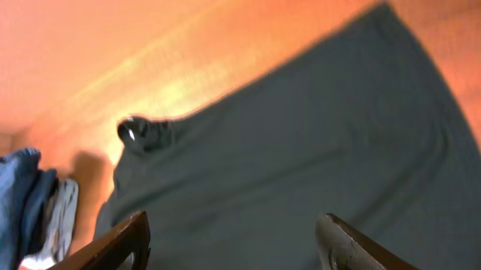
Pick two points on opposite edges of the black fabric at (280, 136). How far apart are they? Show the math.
True size ~ 56.2 cm
Endpoints: (121, 136), (471, 136)
Size in the image = 471 - 121 = 350 px
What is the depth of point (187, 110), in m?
0.47
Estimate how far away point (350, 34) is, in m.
0.34
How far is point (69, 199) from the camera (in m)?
0.57
